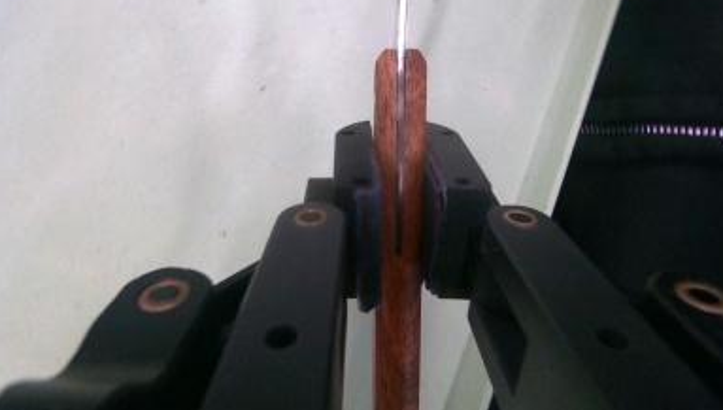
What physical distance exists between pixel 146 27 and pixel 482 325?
0.498 ft

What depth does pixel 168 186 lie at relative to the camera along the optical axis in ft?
0.475

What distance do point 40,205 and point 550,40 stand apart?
20.7 centimetres

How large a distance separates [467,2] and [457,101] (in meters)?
0.044

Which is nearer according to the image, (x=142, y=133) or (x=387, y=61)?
(x=387, y=61)

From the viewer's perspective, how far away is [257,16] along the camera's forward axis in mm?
156

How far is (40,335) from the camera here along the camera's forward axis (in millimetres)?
134

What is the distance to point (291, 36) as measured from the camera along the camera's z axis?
0.157m

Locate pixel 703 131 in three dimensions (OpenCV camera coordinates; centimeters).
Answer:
(13.5, -2.9, 15.8)

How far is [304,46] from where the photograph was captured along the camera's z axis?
0.158 metres

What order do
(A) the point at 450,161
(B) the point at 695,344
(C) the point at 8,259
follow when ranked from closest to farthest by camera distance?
(B) the point at 695,344 < (A) the point at 450,161 < (C) the point at 8,259

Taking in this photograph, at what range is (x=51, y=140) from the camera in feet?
0.459

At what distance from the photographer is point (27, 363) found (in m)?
0.132

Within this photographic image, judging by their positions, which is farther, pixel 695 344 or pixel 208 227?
pixel 208 227

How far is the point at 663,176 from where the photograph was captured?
0.549 feet

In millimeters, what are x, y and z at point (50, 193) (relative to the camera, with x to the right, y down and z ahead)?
(-105, -4, 138)

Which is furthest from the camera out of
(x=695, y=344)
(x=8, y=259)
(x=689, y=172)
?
(x=689, y=172)

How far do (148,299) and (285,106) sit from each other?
0.345 feet

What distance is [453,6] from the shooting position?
0.170 metres

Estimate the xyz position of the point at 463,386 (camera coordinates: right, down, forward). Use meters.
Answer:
(0.038, 0.067, 0.153)

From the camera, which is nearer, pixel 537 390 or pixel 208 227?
pixel 537 390

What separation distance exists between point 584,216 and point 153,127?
18.3cm
